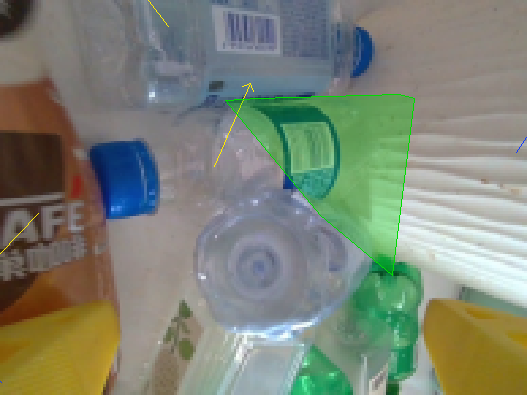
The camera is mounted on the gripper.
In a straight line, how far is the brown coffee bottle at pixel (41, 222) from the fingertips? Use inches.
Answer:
The fingertips are 2.6 inches from the brown coffee bottle at pixel (41, 222).
